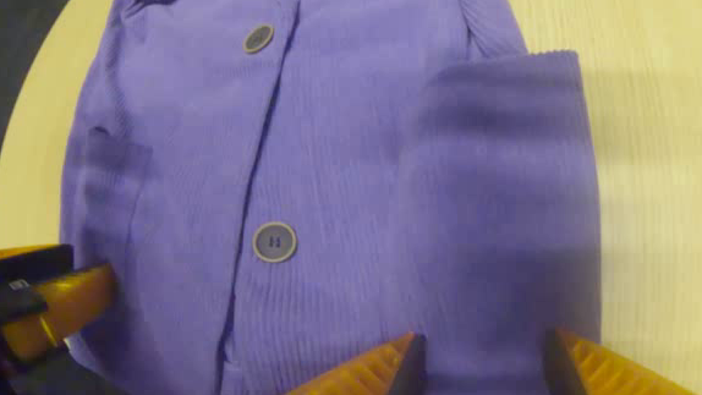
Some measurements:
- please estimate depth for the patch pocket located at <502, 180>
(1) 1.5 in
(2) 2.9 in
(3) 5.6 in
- 3
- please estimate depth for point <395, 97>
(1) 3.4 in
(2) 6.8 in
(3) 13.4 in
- 2
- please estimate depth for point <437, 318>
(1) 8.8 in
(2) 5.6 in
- 2
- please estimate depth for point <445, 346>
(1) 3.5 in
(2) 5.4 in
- 2
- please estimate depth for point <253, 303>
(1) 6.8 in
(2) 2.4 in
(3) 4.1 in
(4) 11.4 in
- 1
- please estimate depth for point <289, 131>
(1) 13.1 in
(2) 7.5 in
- 2
